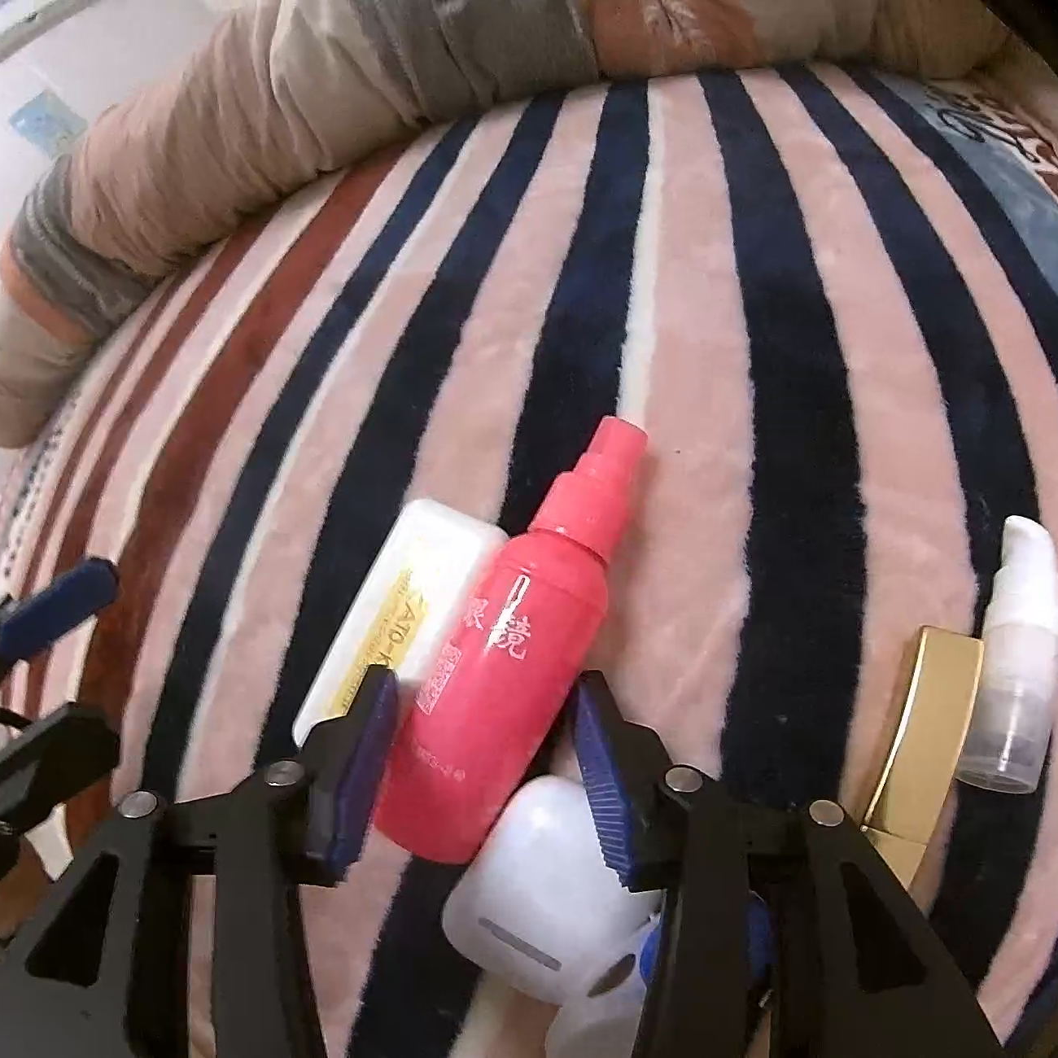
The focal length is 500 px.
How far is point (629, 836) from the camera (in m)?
0.068
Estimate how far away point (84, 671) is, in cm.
23.0
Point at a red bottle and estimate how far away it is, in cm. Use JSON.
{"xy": [508, 666], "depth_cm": 10.4}
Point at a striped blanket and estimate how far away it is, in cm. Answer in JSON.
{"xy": [851, 303], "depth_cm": 11.7}
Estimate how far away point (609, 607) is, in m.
0.122
